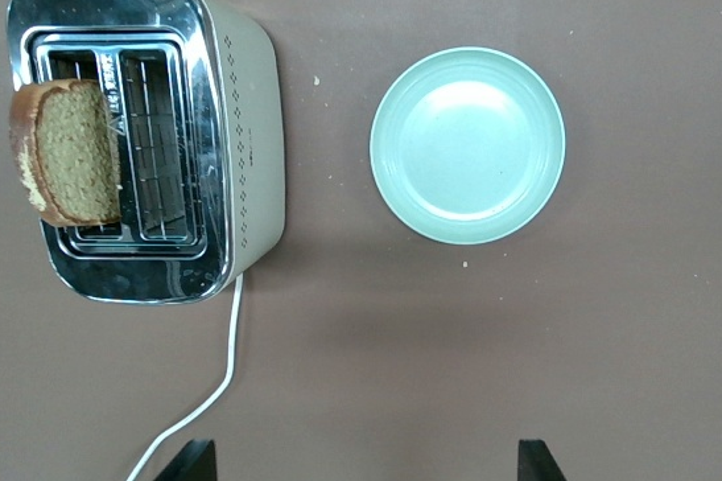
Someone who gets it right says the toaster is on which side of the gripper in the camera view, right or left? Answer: Left.
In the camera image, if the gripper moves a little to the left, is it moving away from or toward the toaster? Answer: Toward.
